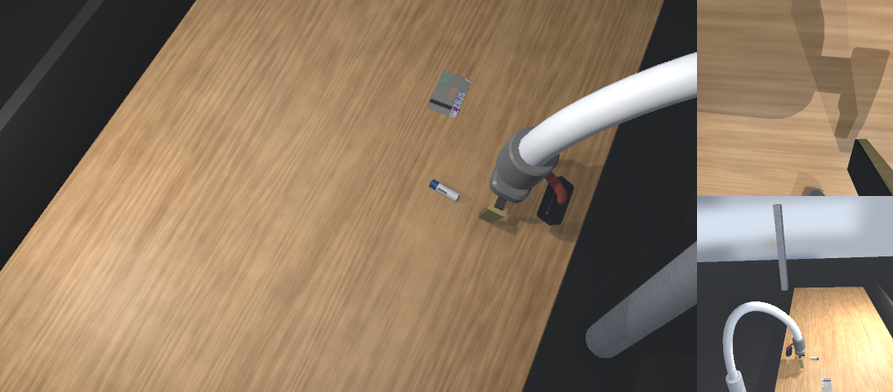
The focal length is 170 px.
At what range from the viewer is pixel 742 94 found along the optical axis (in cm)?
8.6

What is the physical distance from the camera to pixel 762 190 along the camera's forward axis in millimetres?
135

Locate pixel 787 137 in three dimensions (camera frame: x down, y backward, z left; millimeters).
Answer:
(23, -102, 5)

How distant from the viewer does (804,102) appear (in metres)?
0.088

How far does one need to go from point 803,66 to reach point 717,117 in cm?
5.8

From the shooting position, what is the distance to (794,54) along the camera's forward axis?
74 millimetres

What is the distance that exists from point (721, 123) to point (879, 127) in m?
0.090

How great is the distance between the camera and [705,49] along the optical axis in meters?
0.074

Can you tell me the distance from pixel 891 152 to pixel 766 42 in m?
0.096

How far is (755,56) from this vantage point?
7.5 centimetres

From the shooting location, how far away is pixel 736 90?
85 mm

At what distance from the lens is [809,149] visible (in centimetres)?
10.7

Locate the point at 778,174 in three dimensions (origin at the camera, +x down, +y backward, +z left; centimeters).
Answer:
(5.6, -12.3, 1.2)

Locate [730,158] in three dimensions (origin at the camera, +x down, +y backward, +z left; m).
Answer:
(0.042, -0.115, 0.045)

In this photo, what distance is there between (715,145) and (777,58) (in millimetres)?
74

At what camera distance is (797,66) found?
0.077 metres

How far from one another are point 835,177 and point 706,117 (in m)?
0.095
